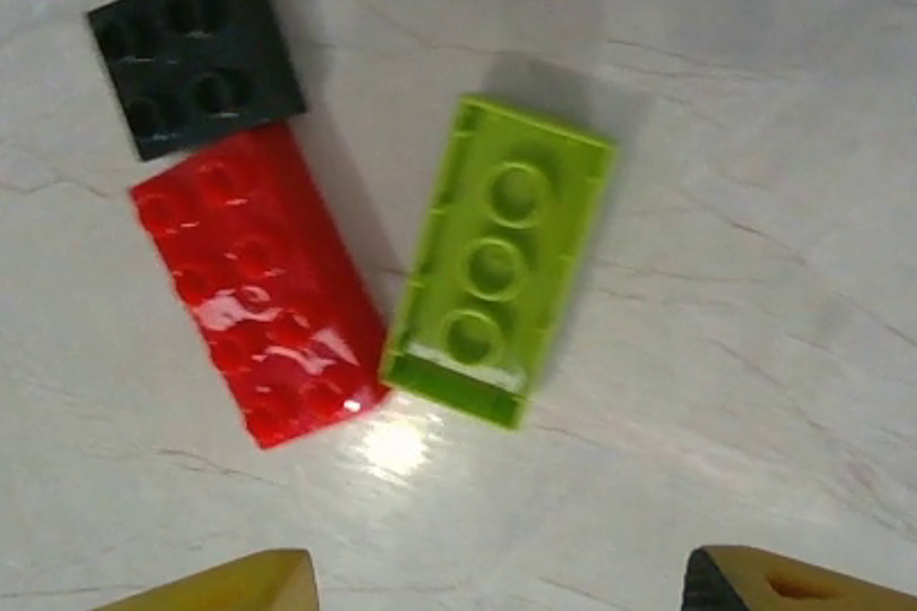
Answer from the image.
Input: If this photo were mirrored by mistake, on which side of the loose red brick near 256,281 would the loose green brick near 499,259 appear, left or right?
Output: left
Input: From the camera's view, which side of the gripper is the loose red brick near 256,281 not on, right or left?
Output: right
